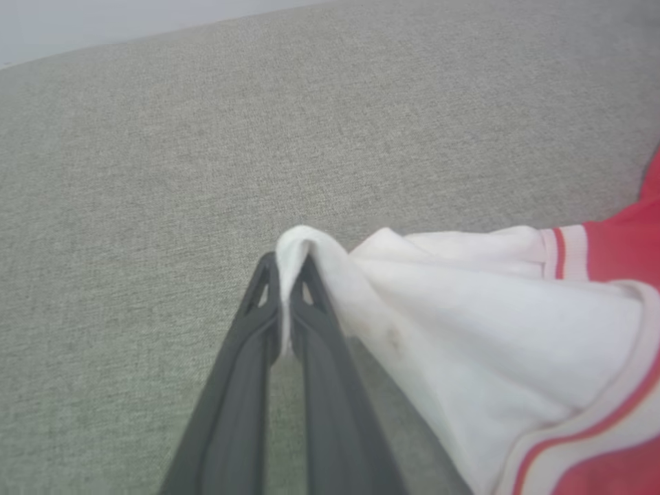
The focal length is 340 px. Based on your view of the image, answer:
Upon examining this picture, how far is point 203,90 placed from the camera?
228 millimetres

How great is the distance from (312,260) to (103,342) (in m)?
0.105

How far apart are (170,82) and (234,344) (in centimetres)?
24.4

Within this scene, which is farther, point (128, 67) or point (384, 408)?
point (128, 67)

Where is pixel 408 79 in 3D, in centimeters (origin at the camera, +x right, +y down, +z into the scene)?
(5.3, -11.3, 22.4)

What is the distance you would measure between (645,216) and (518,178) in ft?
0.179

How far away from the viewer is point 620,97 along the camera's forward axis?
20.9cm

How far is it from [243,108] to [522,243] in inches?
6.94

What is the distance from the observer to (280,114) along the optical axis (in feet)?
0.679

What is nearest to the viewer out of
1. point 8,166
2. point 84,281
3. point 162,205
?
point 84,281

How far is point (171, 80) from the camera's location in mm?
241

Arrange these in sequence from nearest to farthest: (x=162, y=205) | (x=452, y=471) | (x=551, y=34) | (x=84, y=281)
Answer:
1. (x=452, y=471)
2. (x=84, y=281)
3. (x=162, y=205)
4. (x=551, y=34)

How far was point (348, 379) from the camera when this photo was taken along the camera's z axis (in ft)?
0.212

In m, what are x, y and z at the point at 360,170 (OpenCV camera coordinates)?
(0.016, -0.041, 0.180)

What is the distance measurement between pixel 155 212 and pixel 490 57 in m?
0.244

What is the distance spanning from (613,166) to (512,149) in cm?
5.0

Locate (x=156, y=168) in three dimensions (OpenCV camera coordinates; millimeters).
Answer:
(-99, -45, 184)

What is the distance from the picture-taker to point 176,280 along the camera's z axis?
146mm

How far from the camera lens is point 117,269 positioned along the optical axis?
0.488ft

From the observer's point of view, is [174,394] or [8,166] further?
[8,166]

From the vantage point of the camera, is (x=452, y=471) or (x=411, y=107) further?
(x=411, y=107)

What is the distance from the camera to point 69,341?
0.132m

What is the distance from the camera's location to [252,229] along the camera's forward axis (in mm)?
160
